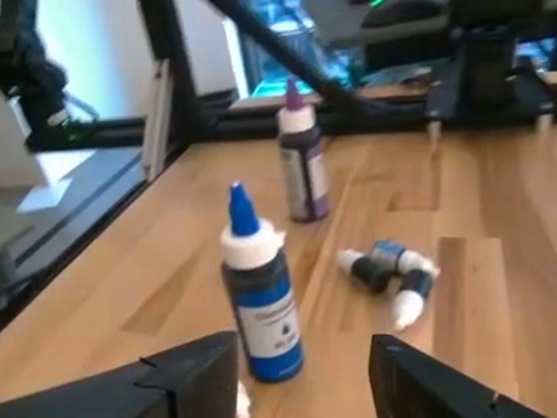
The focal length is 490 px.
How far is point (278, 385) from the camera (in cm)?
27.7
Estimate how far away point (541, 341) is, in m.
0.271
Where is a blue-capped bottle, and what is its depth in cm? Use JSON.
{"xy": [262, 308], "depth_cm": 24.7}
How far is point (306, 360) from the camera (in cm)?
29.0
